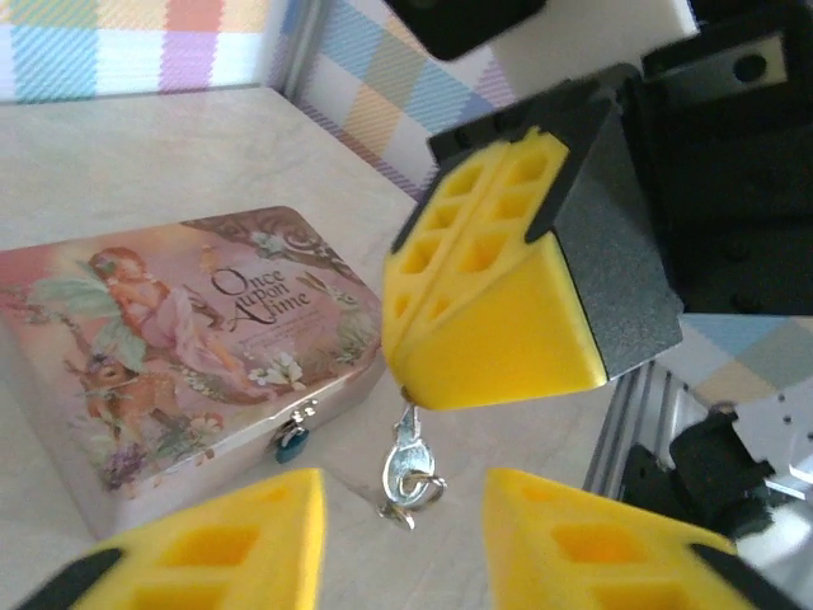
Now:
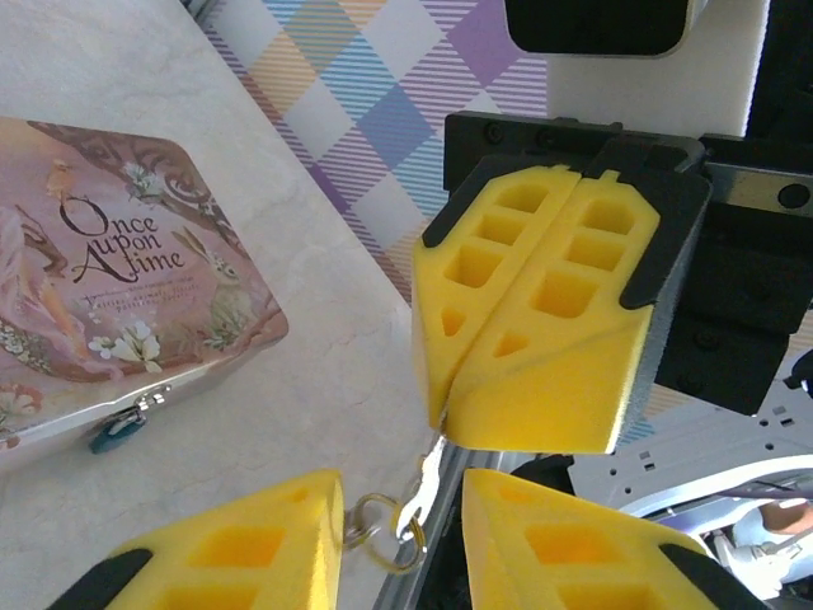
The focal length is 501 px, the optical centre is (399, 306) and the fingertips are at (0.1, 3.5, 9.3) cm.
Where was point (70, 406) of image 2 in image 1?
[243, 423]
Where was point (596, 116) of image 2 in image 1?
[548, 82]
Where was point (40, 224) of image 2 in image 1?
[200, 294]
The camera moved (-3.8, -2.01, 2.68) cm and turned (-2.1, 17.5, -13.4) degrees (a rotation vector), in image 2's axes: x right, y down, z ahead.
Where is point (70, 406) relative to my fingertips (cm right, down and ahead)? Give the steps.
Same point in image 1: (243, 423)
Lens distortion: small
Corrected for the turn = (243, 423) rotated by (2.1, -17.5, 13.4) degrees = (28, 357)
Parallax in y = 357 - 406 = -49 px
Pixels from centre = 357 - 306 = 51 px
Depth = (focal length * move down - pixels from centre * move ahead) / parallax = (501 * (-2.01) - 51 * 2.68) / (-49) = (-1007.01 - 136.68) / (-49) = -1143.69 / (-49) = 23.3 cm
Right of the camera: about -15.5 cm
Down from the camera: about 4.7 cm
Offset = (right, down, depth) - fingertips = (-15.5, 4.7, 23.3) - (0.1, 3.5, 9.3) = (-15.6, 1.2, 14.0) cm
Between the fingers? no
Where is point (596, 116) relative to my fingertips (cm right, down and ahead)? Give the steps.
Same point in image 1: (548, 82)
Lens distortion: small
Corrected for the turn = (548, 82) rotated by (2.1, -17.5, 13.4) degrees = (441, 95)
Parallax in x = 441 - 596 = -155 px
Pixels from centre = 441 - 399 = 42 px
Depth = (focal length * move right - pixels from centre * move ahead) / parallax = (501 * (-3.8) - 42 * 2.68) / (-155) = (-1903.8 - 112.56) / (-155) = -2016.36 / (-155) = 13.0 cm
Right of the camera = (x - centre x) * depth / focal length = (596 - 399) * 13.0 / 501 = 5.1 cm
Down from the camera = (y - centre y) * depth / focal length = (116 - 306) * 13.0 / 501 = -4.9 cm
Offset = (right, down, depth) - fingertips = (5.1, -4.9, 13.0) - (0.1, 3.5, 9.3) = (5.0, -8.4, 3.7) cm
Between the fingers? no
